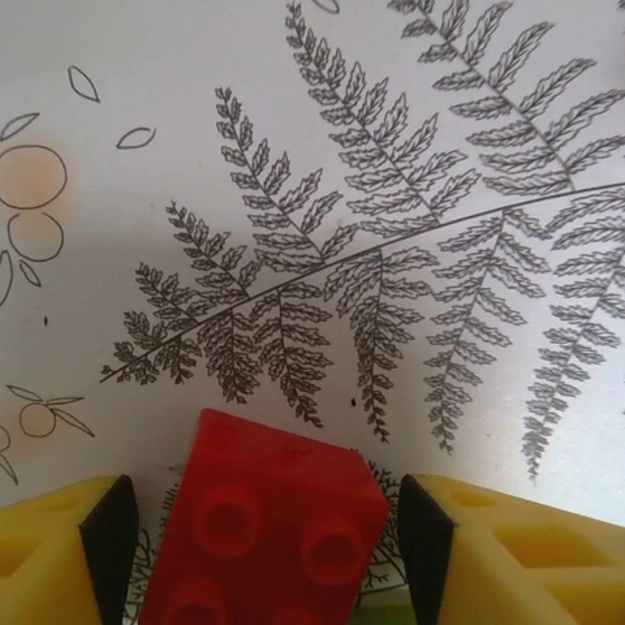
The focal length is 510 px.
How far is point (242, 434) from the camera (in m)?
0.087
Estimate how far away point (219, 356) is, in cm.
9.2
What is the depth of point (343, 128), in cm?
8.7
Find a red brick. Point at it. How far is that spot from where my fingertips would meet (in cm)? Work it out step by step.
Where the fingertips would meet: pixel (266, 498), depth ~ 9.4 cm
Red brick: pixel (272, 501), depth ~ 7.6 cm
Ahead = object depth - fingertip depth = 7.6 - 9.4 = -1.8 cm
Right of the fingertips ~ 0.1 cm
Down from the fingertips ~ -0.6 cm
Straight-line distance = sqrt(ahead**2 + right**2 + down**2) = sqrt((-1.8)**2 + 0.1**2 + (-0.6)**2) = 1.9 cm
